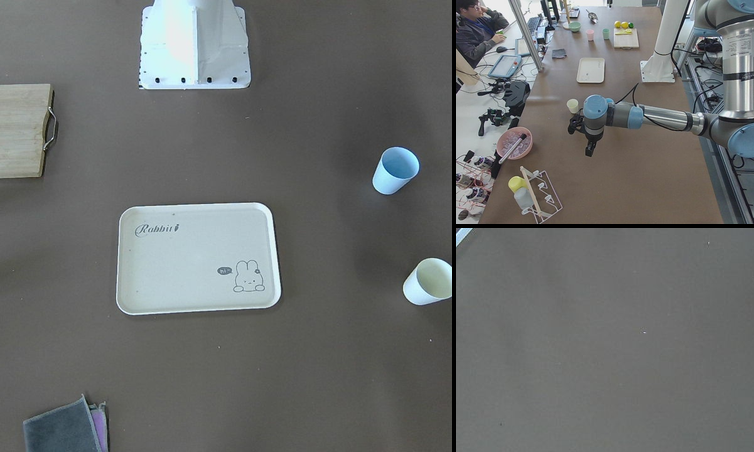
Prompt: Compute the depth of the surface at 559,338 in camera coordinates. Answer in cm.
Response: approximately 40.7 centimeters

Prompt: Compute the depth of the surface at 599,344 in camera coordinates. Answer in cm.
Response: approximately 40.3 centimeters

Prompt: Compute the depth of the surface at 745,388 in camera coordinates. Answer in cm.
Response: approximately 38.9 centimeters

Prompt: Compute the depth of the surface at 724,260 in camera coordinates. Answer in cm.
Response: approximately 39.7 centimeters

